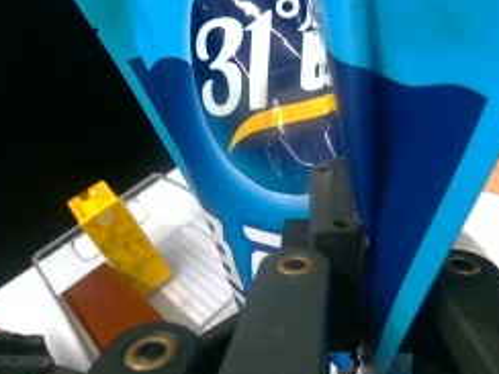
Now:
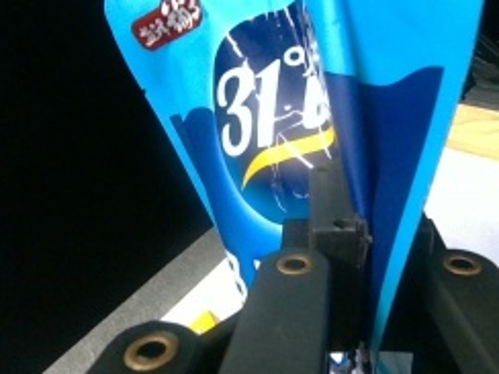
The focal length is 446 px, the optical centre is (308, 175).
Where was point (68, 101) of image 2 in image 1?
[11, 114]
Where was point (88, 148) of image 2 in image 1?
[23, 156]
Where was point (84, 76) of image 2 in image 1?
[29, 96]
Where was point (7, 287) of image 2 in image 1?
out of view
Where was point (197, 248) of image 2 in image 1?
hidden
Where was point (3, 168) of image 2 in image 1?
out of view
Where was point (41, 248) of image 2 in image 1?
out of view
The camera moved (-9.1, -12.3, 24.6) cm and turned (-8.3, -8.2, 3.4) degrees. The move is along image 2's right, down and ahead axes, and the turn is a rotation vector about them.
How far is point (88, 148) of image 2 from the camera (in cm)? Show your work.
In image 1: (23, 156)
Lens distortion: small
Corrected for the turn = (23, 156) rotated by (8.3, 8.2, -3.4) degrees = (100, 109)
Shift in y = 109 - 148 = -39 px
Pixels from centre = 109 - 175 = -66 px
Depth = (focal length · move down - pixels from centre · move ahead) / shift = (446 · (-12.3) - (-66) · 24.6) / (-39) = (-5485.8 - (-1623.6)) / (-39) = -3862.2 / (-39) = 99.0 cm
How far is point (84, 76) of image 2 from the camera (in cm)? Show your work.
In image 1: (29, 96)
Lens distortion: small
Corrected for the turn = (29, 96) rotated by (8.3, 8.2, -3.4) degrees = (98, 50)
Shift in y = 50 - 76 = -26 px
Pixels from centre = 50 - 175 = -125 px
Depth = (focal length · move down - pixels from centre · move ahead) / shift = (446 · (-12.3) - (-125) · 24.6) / (-26) = (-5485.8 - (-3075)) / (-26) = -2410.8 / (-26) = 92.7 cm
